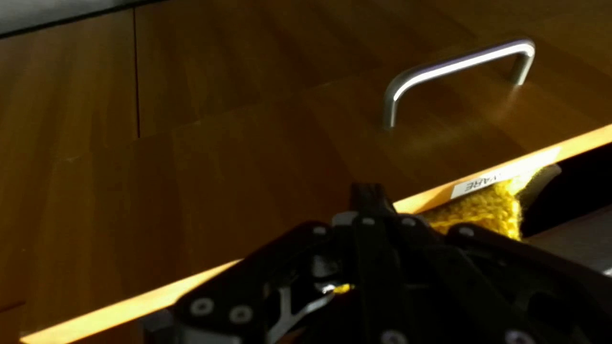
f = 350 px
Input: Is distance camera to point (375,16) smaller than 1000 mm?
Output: Yes.
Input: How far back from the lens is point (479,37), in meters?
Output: That's 0.555 m.
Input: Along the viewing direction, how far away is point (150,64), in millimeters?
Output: 626 mm from the camera.
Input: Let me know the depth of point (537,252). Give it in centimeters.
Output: Around 11.0 cm.
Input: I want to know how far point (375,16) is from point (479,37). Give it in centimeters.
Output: My estimate is 18.8 cm.
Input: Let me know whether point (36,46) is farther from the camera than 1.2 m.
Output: No.
